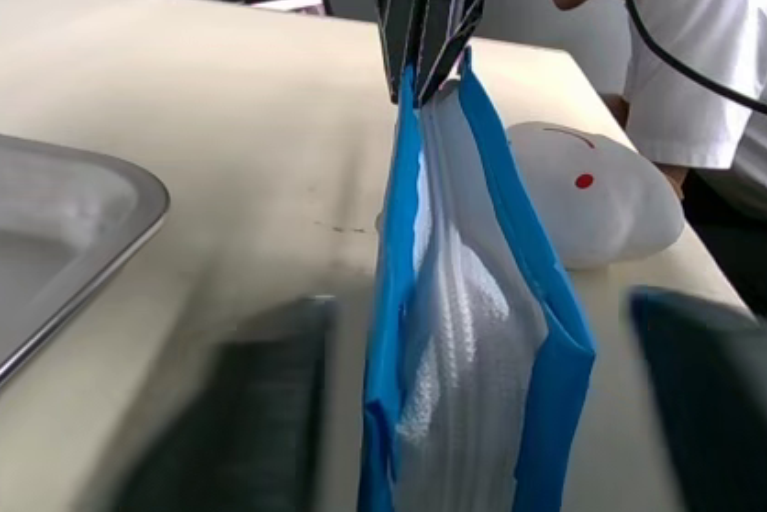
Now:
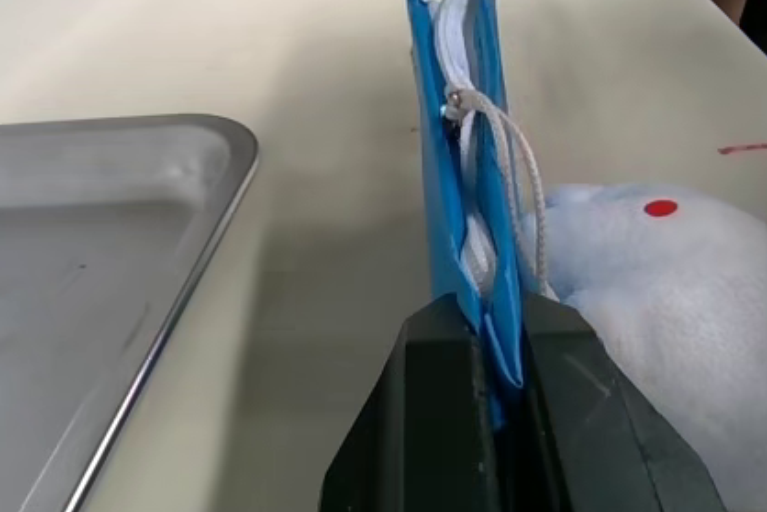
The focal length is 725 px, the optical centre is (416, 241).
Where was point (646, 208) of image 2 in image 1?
moved
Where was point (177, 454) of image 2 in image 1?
out of view
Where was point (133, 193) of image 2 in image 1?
[16, 222]
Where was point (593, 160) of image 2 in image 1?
hidden
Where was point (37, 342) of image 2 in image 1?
out of view
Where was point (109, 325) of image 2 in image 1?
out of view
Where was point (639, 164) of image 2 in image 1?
hidden
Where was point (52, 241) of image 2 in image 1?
out of view
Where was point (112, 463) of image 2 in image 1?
out of view
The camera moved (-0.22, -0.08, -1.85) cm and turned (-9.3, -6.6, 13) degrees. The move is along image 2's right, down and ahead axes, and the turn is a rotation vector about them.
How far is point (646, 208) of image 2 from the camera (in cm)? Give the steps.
Match in image 1: it moved, so can't triangulate
Depth ≈ 13.6 cm
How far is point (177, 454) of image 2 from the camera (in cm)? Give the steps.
Match in image 1: out of view, so can't triangulate
Depth ≈ 17.4 cm
